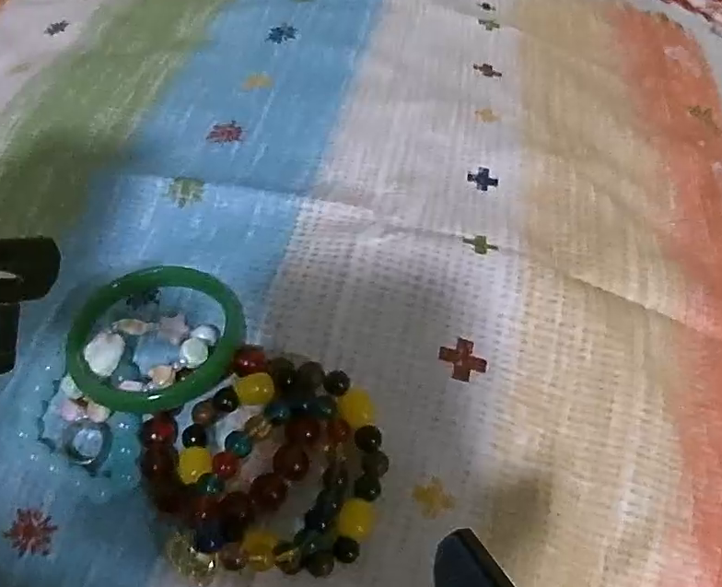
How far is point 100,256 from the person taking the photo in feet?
0.81

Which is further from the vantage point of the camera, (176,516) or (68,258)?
(68,258)

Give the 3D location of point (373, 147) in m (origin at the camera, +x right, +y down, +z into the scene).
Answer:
(0.009, -0.078, 0.299)

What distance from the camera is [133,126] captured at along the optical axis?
30.4 cm

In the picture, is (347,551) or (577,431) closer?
(347,551)

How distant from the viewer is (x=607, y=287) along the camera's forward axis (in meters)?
0.26

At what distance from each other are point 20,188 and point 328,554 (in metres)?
0.25

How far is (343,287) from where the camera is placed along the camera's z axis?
0.792ft

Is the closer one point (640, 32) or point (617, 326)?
point (617, 326)

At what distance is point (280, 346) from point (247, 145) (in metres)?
0.13

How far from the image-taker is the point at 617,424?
8.57 inches

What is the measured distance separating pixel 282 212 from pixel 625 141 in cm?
23.0

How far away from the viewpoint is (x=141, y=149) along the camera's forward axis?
0.958 feet

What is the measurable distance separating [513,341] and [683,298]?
0.363 ft

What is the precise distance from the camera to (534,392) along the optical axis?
222 mm

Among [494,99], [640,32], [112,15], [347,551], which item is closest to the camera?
[347,551]

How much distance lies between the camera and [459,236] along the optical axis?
26.4cm

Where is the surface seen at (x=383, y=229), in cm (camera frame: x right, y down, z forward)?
(1.1, -2.9, 26.2)

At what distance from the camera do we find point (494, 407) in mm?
216

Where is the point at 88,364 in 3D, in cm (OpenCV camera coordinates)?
(-10.9, 2.7, 20.9)

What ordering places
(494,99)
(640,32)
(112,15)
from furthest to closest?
(640,32), (112,15), (494,99)

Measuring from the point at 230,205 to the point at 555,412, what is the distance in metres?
0.17
